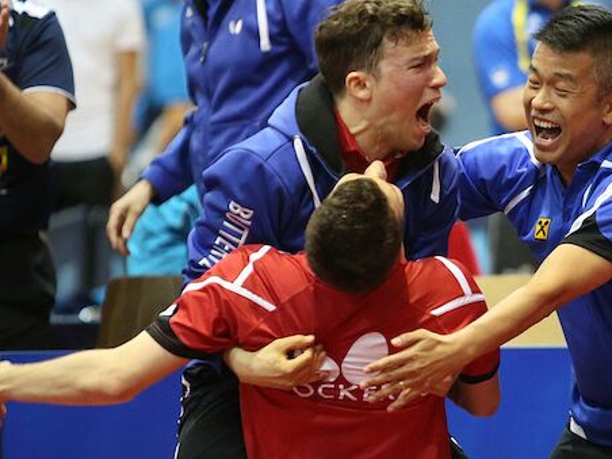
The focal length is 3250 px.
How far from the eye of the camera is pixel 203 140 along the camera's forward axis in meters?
9.75

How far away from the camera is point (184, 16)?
10.2 metres

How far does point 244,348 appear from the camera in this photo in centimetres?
716

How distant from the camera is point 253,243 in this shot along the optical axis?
7736 millimetres

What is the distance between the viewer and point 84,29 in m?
14.8

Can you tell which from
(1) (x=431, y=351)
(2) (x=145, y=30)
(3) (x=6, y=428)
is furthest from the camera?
(2) (x=145, y=30)

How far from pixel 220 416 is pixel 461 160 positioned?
4.15 feet

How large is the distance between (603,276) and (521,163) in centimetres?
101

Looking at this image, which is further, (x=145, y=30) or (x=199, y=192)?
(x=145, y=30)

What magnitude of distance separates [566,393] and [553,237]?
1478 mm

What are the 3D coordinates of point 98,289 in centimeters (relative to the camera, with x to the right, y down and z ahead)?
(-101, 29, 1577)

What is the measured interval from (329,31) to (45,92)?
228cm

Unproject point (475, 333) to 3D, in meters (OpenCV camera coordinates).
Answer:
(0.37, 0.23, 7.11)

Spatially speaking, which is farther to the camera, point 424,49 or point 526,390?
point 526,390

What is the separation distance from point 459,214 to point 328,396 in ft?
5.14

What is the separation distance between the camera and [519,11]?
44.0ft

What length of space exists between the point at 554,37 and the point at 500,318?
40.3 inches

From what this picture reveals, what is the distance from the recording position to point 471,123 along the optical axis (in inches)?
698

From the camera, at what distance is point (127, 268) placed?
12.8m

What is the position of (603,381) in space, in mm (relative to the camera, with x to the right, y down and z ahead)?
(744, 380, 8125)

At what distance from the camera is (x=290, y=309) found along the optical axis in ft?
23.4

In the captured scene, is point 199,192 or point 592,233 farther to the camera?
point 199,192

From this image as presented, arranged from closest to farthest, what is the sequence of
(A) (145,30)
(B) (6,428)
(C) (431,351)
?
(C) (431,351) < (B) (6,428) < (A) (145,30)
